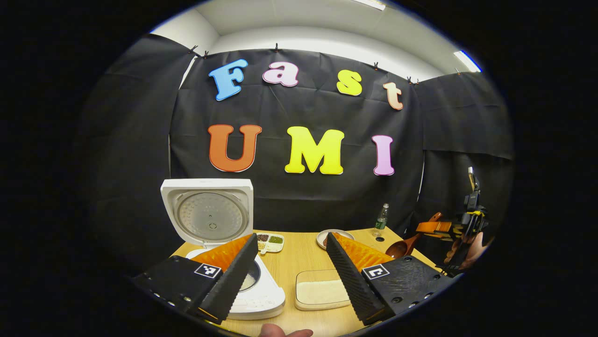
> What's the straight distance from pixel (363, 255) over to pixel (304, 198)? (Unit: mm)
approximately 727 mm
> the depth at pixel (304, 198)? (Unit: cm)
approximately 81.0 cm
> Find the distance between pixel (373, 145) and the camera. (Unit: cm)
approximately 81.9 cm
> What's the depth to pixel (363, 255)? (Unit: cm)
approximately 9.0 cm
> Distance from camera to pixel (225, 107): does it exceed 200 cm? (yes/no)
no
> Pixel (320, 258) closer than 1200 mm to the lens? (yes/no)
yes
